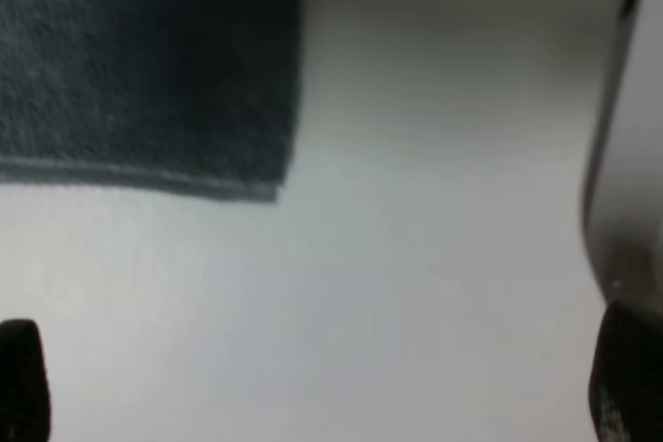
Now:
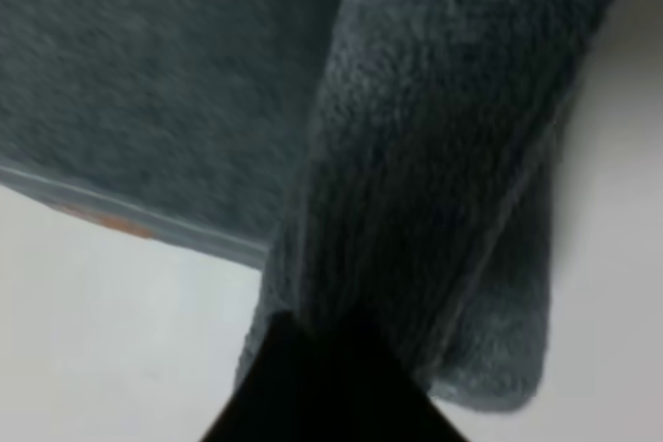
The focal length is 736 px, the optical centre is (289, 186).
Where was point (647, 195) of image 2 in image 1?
[288, 209]
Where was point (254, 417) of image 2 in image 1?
on the gripper
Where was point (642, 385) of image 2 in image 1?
[315, 391]
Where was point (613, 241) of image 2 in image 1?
[264, 257]
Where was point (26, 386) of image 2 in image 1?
out of view
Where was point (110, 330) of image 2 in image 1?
out of view
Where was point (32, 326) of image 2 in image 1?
out of view
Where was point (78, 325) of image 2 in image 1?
out of view
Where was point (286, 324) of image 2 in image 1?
on the gripper
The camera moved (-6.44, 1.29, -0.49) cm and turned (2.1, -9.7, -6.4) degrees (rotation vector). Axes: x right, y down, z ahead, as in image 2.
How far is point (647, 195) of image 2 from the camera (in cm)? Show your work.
Match in image 1: (288, 209)
Lens distortion: small
Corrected for the turn = (288, 209) rotated by (-2.1, 9.7, 6.4) degrees = (409, 243)
Parallax in x = 409 - 647 = -238 px
Pixels from centre = 409 - 289 = 120 px
Depth = (focal length × move right - pixels from centre × move ahead) / parallax = (736 × (-6.44) - 120 × (-0.49)) / (-238) = (-4739.84 - (-58.8)) / (-238) = -4681.04 / (-238) = 19.7 cm
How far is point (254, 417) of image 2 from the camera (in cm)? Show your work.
Match in image 1: it moves with the camera, so can't triangulate
Depth by eye ≈ 9.0 cm
